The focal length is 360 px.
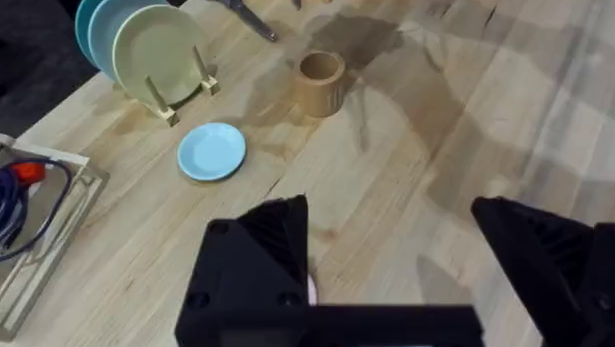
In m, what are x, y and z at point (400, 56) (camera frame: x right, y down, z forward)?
(0.128, -0.160, 0.499)

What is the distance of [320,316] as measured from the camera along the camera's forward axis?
10.7 centimetres

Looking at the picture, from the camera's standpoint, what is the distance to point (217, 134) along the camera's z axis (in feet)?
1.44

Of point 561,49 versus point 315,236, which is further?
point 561,49

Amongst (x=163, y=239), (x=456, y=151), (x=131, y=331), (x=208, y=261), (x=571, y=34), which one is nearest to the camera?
(x=208, y=261)

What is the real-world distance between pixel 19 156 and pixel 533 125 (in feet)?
1.95

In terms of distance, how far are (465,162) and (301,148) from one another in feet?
0.62

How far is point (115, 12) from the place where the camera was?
1.332 feet

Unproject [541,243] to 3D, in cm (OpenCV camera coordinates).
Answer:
(7.1, 2.1, 10.9)

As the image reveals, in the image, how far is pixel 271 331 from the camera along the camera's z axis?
10.6 centimetres

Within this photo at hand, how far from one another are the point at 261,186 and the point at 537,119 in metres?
0.34

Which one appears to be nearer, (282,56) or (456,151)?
(456,151)

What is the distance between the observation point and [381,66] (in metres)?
0.49

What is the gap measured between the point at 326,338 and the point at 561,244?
7.5 centimetres

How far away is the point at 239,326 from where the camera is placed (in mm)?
108

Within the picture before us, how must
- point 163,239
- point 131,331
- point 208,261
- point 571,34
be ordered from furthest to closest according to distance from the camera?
point 571,34 → point 163,239 → point 131,331 → point 208,261

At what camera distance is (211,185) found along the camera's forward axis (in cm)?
41.2

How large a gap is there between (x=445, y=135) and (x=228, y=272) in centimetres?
36.6

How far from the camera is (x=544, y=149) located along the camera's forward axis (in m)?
0.42

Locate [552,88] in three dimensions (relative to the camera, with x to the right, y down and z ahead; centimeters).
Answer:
(31.2, -10.8, 46.0)

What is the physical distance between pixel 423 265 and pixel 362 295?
68 mm

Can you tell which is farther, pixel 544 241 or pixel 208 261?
pixel 208 261

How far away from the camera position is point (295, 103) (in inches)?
18.43
